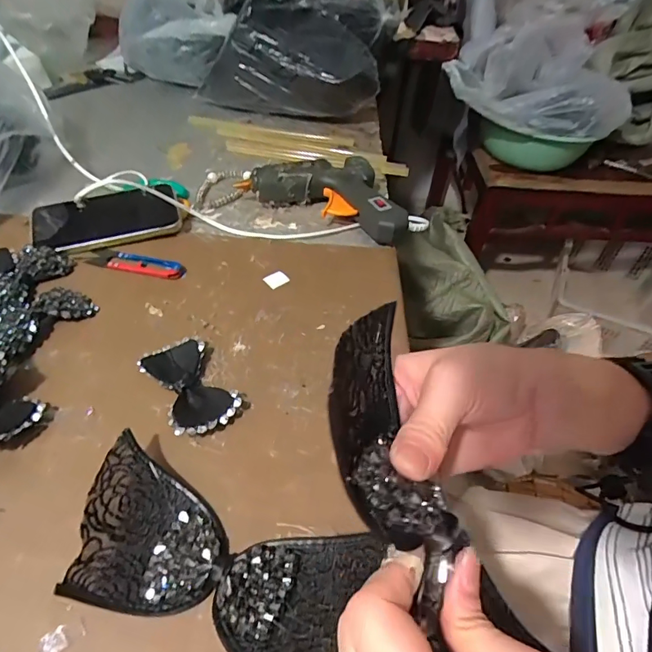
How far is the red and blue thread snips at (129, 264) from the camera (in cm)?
47.2
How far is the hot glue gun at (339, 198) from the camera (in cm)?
55.9
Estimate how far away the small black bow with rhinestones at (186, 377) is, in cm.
36.5
